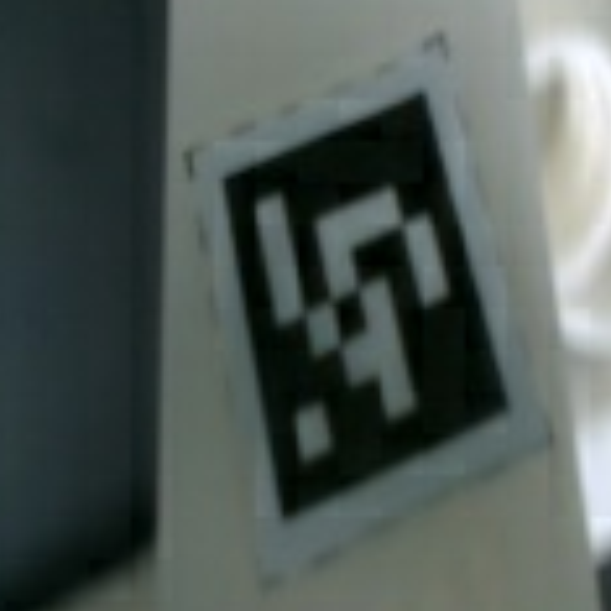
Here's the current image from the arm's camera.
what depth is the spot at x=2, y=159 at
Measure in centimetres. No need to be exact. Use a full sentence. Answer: The spot at x=2, y=159 appears at a camera distance of 18 cm.
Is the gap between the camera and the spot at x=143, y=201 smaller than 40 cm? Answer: yes
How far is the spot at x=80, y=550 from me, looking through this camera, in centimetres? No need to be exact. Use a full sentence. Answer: The spot at x=80, y=550 appears at a camera distance of 20 cm.
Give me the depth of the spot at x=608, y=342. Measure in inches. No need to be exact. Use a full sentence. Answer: The distance between the lens and the spot at x=608, y=342 is 7 in.
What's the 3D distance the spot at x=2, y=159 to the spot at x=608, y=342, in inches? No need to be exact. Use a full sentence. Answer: In the real scene, the spot at x=2, y=159 and the spot at x=608, y=342 are separated by 5 in, point to point.
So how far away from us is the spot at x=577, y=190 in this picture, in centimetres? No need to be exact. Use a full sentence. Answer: The z-distance from the camera to the spot at x=577, y=190 is 16 cm.
